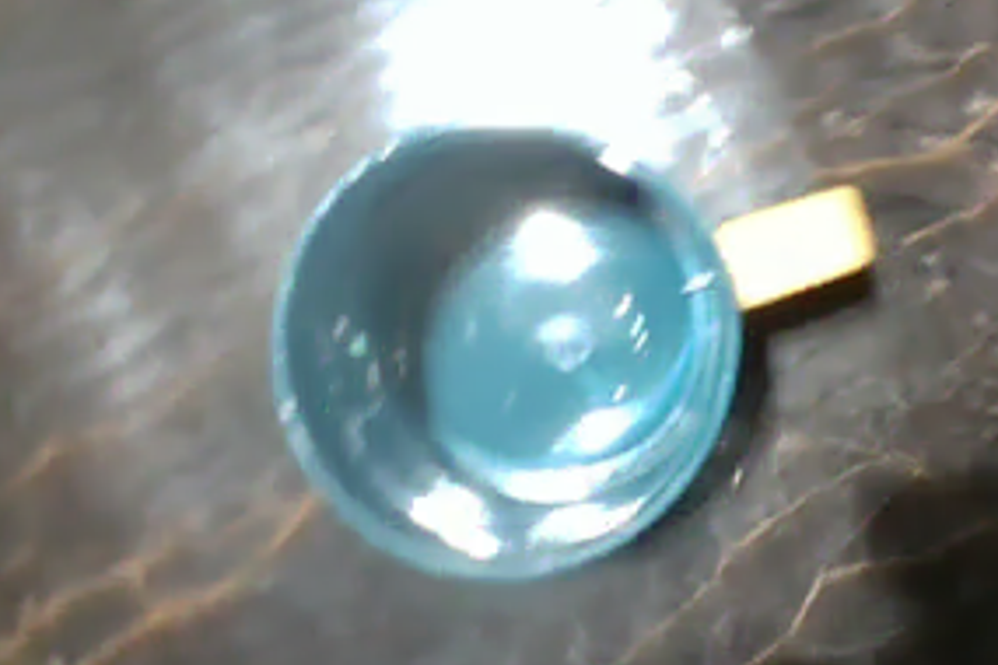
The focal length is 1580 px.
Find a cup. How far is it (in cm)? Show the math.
Pixel: (513, 299)
Edge pixels: (279, 310), (729, 399)
Apparent span = sqrt((729 - 279)**2 + (399 - 310)**2) = 459 px
Physical span ~ 10.0 cm
Depth = focal length * physical span / apparent span = 1580 * 10.0 / 459 = 34.4 cm
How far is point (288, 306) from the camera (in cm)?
34.4
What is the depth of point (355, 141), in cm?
37.3
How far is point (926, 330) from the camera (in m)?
0.374
